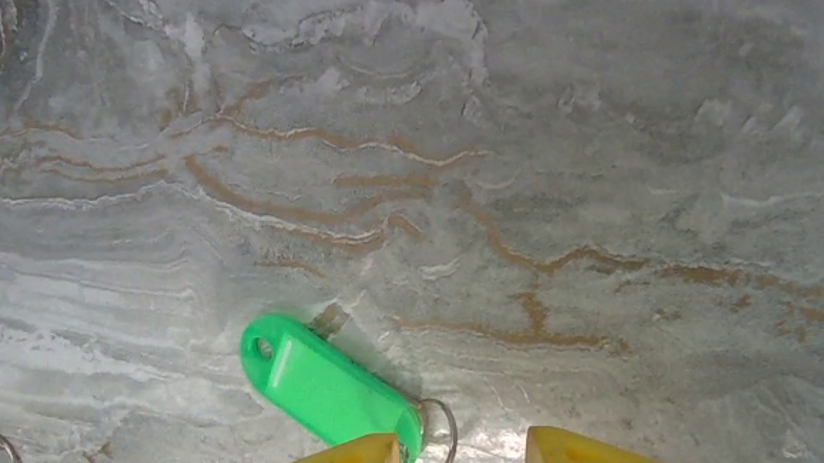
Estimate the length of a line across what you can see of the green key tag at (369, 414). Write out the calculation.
Actual size ≈ 5.6 cm
Opposite edges: (241, 342), (452, 461)
Size in the image = √((452 − 241)² + (461 − 342)²) = 242 px
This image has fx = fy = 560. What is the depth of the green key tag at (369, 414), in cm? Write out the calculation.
Depth = focal length × actual size ÷ size in the image = 560 × 5.6 ÷ 242 = 13.0 cm
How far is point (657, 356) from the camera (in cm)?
10.2
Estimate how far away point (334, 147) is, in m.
0.117
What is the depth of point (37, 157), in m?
0.144
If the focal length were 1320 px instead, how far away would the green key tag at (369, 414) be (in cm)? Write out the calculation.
Depth = focal length × actual size ÷ size in the image = 1320 × 5.6 ÷ 242 = 30.5 cm
